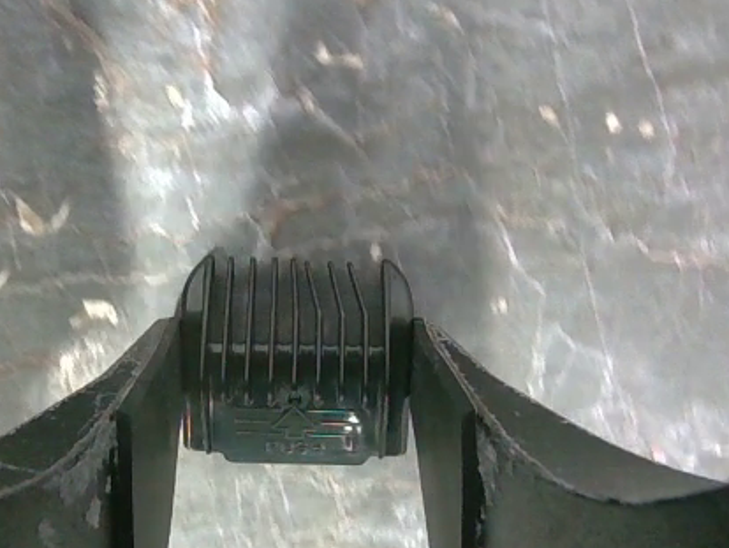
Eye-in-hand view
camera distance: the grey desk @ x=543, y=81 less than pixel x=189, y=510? yes
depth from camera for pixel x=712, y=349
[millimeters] approximately 162 mm
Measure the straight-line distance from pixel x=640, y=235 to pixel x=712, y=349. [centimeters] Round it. approximately 3 cm
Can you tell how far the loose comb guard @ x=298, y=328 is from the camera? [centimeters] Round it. approximately 14 cm
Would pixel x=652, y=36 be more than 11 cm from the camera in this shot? yes
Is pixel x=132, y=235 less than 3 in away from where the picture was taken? no
